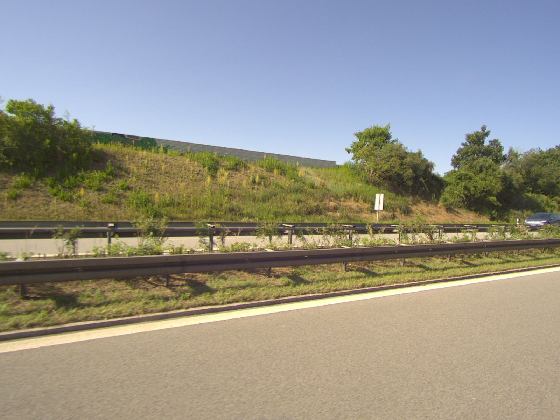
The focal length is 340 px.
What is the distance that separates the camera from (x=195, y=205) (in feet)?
77.7

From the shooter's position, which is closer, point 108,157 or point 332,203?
point 108,157

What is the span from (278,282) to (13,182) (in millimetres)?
20146

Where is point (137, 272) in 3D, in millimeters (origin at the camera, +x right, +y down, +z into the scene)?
(-2188, 914, 5192)

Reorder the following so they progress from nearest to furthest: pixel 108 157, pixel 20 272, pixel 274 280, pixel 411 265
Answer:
pixel 20 272, pixel 274 280, pixel 411 265, pixel 108 157

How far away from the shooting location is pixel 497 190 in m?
50.8

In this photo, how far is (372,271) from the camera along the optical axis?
7.80 metres

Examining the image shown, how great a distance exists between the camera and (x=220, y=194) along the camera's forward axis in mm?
25750

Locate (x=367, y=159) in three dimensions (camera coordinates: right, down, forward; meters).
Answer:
(9.43, -5.20, 37.53)

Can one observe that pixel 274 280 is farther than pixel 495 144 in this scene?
No

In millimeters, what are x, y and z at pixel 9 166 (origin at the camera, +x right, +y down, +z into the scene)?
(-16214, -2535, 20171)

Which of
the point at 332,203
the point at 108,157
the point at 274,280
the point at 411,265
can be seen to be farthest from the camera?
the point at 332,203

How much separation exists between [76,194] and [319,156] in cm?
2516

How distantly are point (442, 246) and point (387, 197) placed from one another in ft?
90.4

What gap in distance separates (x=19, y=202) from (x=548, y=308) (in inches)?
888

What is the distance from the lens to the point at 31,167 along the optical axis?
20.4 metres

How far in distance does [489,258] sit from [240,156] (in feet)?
79.5

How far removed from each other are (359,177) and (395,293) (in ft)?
107

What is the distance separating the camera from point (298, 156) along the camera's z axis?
37088 millimetres

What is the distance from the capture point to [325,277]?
6902mm

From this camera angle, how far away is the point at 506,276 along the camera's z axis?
8.87 meters

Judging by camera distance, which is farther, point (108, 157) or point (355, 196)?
point (355, 196)

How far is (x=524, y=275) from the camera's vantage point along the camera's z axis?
29.2ft
